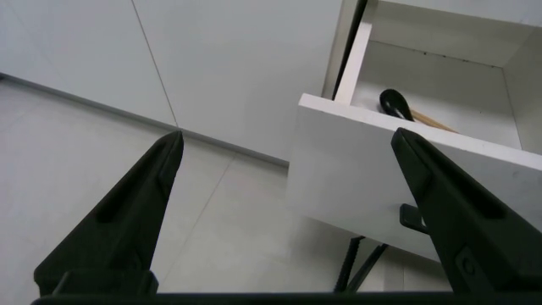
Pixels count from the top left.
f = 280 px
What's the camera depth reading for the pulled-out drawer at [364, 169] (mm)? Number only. 278
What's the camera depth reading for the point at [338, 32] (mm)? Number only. 422
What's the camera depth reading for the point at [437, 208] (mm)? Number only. 95
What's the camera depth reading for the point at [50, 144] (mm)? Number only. 838
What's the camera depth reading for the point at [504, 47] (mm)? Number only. 522
